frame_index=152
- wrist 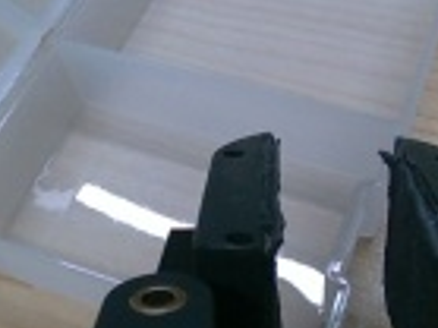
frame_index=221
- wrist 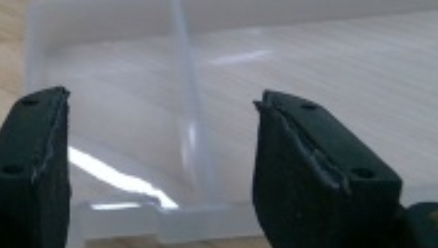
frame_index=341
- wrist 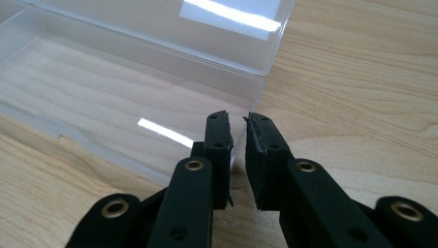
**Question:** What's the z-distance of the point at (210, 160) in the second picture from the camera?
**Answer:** 5.6 inches

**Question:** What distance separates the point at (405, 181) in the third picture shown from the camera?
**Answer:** 4.5 inches

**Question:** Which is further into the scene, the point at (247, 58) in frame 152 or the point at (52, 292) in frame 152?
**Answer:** The point at (247, 58) in frame 152

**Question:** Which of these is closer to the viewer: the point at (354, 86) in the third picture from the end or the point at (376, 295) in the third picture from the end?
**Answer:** The point at (376, 295) in the third picture from the end

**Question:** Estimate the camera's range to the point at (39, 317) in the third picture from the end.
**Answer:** 5.0 inches

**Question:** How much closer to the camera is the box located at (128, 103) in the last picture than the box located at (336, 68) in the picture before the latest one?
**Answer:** 1.1 inches

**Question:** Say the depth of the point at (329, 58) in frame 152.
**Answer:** 5.9 inches

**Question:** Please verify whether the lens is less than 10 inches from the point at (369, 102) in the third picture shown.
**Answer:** Yep

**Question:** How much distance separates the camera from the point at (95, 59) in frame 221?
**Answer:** 6.2 inches

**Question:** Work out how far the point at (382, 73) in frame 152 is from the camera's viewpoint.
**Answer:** 5.8 inches

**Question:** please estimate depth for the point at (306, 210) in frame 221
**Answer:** 3.3 inches

